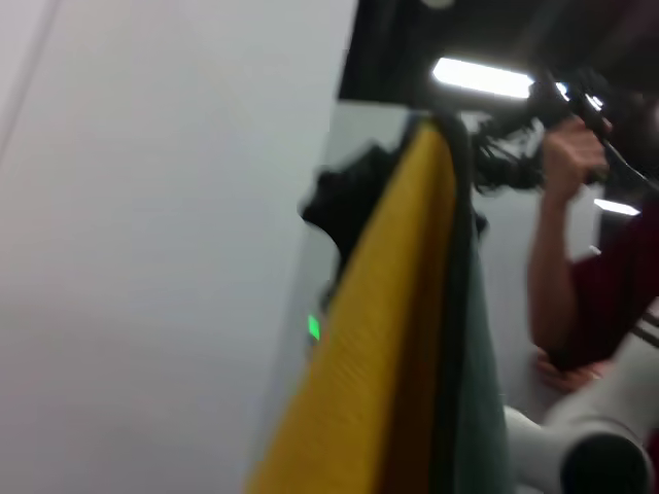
The camera sees pixel (259, 59) at a depth of 0.836 meters.
In this image, pixel (381, 53) is behind pixel (313, 51) by roughly 2.523 meters.
The estimated depth of pixel (234, 279) from the camera is 0.778 meters.
